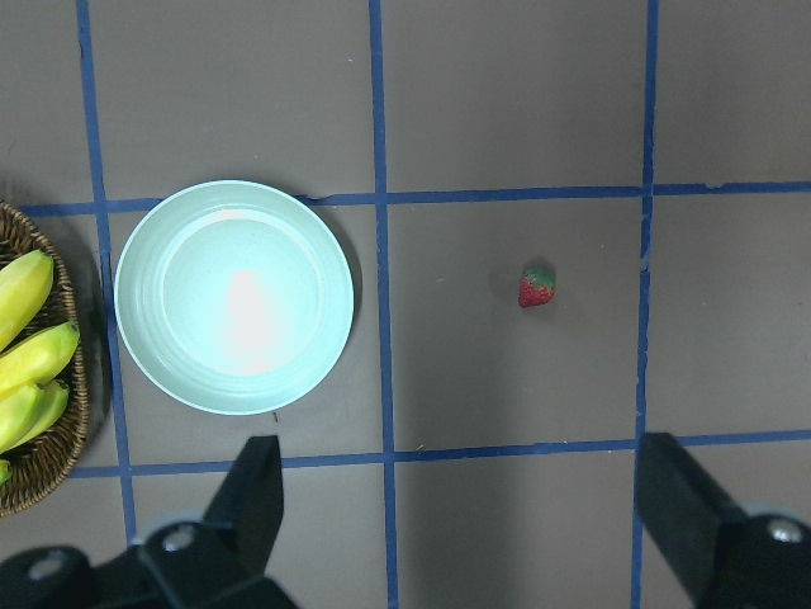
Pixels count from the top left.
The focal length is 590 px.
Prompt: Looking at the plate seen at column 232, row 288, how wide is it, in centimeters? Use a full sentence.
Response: The true width of the plate seen at column 232, row 288 is 19.6 cm.

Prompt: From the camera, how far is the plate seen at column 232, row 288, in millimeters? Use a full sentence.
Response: The plate seen at column 232, row 288 sits 510 mm from the camera.

